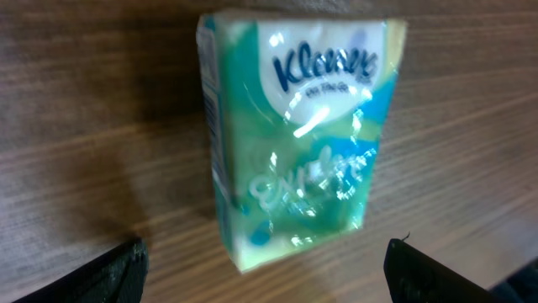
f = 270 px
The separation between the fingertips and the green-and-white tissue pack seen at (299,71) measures 6.2 cm.
